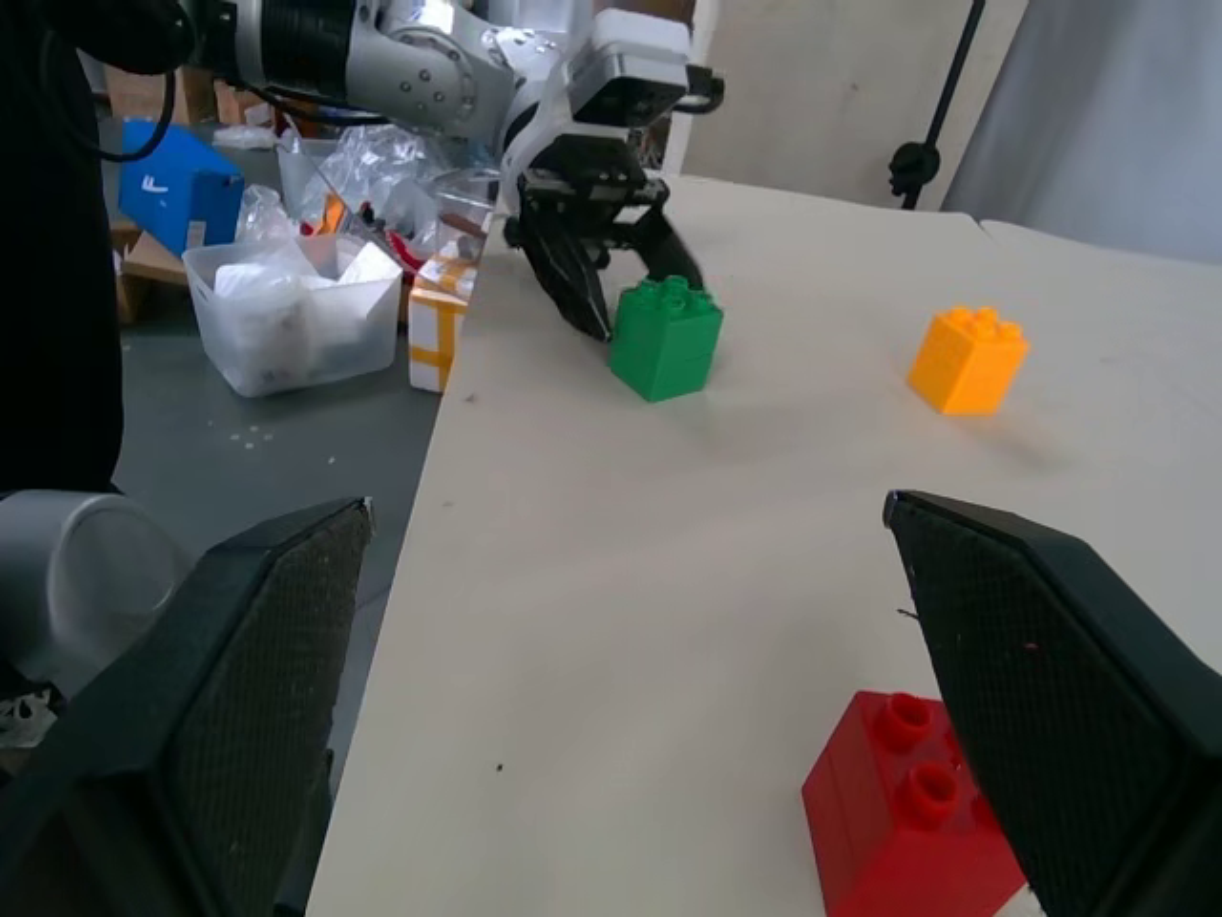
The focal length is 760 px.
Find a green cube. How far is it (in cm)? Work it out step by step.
Location: (669, 323)
Edges: (648, 399), (679, 277)
Size in pixels = √((679 − 648)² + (399 − 277)²) = 126 px
True size ≈ 5.1 cm
Distance from the camera = focal length × true size ÷ size in pixels = 760 × 5.1 ÷ 126 = 30.8 cm
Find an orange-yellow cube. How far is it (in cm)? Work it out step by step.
Location: (969, 358)
Edges: (941, 412), (993, 309)
Size in pixels = √((993 − 941)² + (412 − 309)²) = 115 px
True size ≈ 5.0 cm
Distance from the camera = focal length × true size ÷ size in pixels = 760 × 5.0 ÷ 115 = 33.0 cm
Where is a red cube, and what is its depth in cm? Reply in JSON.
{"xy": [905, 835], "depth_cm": 13.2}
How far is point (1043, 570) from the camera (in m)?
0.072
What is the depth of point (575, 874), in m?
0.157
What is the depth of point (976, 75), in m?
0.903
